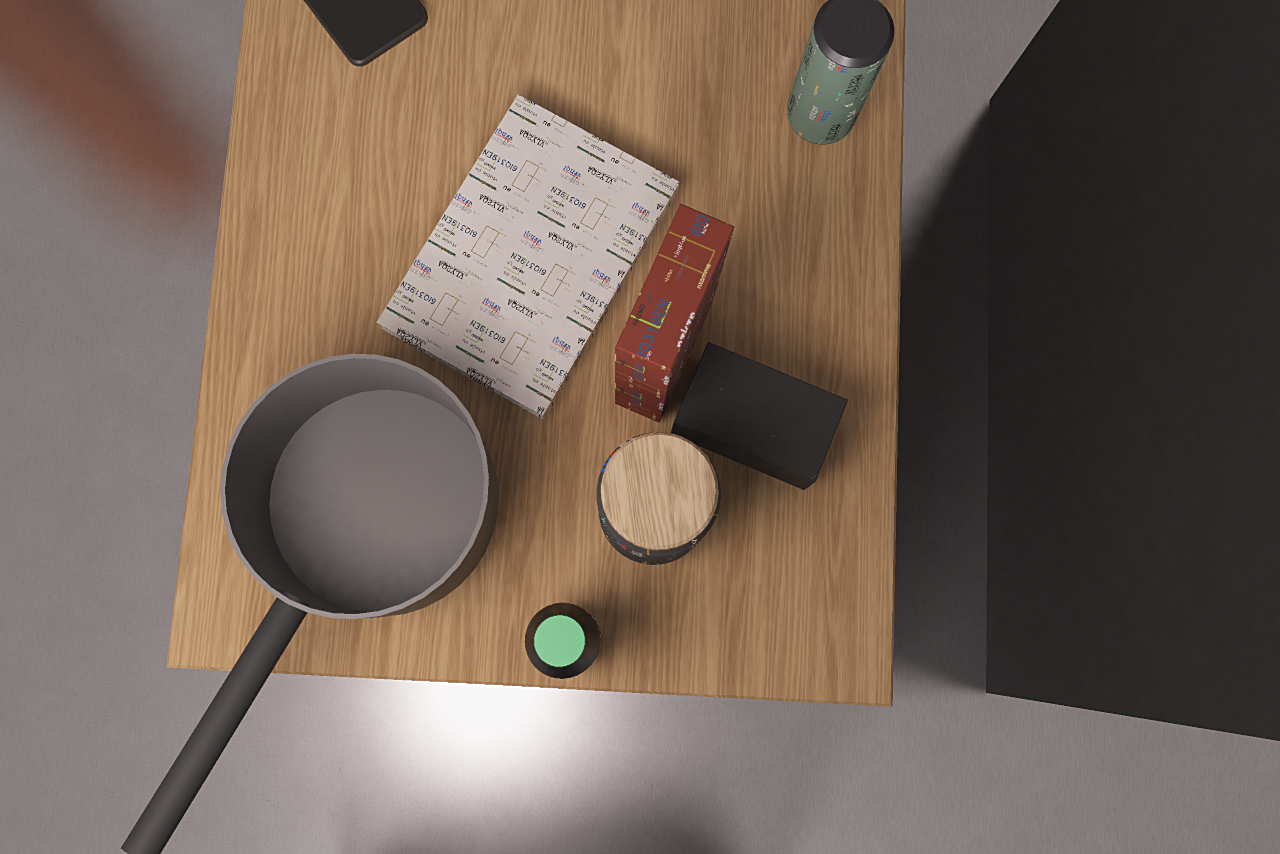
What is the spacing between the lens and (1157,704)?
106.3cm

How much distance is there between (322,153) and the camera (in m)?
0.904

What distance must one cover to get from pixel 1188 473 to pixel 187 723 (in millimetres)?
1199

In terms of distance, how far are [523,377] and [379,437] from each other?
0.368 ft

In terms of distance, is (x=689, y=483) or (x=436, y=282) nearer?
(x=689, y=483)

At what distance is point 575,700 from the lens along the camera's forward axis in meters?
1.539

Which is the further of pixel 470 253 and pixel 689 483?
pixel 470 253

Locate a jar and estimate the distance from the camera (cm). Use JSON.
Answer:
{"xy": [657, 497], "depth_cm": 73.9}

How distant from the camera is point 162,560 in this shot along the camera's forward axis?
1.558 meters

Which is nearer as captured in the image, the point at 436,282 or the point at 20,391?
the point at 436,282

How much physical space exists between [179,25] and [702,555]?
1.253 m

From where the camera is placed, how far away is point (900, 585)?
1572 mm

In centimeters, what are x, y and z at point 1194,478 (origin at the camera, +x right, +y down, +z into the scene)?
(46.8, 4.3, 101.8)

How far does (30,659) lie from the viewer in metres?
1.534

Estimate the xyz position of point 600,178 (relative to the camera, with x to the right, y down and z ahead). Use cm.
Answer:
(-2.9, -18.2, 88.6)

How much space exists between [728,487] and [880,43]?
0.318 metres

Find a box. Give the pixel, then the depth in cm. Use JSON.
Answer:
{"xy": [759, 416], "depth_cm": 82.5}

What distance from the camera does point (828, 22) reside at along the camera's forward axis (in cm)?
78.6

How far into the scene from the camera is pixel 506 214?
87.9cm
